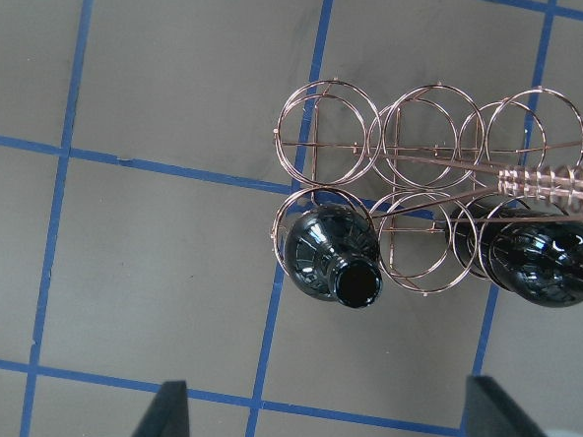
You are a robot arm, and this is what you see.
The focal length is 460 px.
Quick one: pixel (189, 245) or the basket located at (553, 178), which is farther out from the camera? Pixel (189, 245) is deeper.
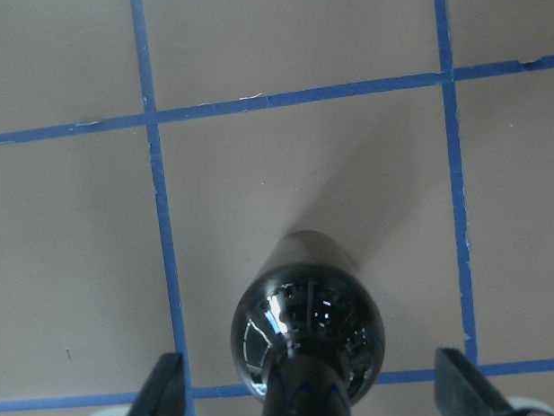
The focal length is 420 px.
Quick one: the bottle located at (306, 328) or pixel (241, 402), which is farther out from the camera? Pixel (241, 402) is deeper.
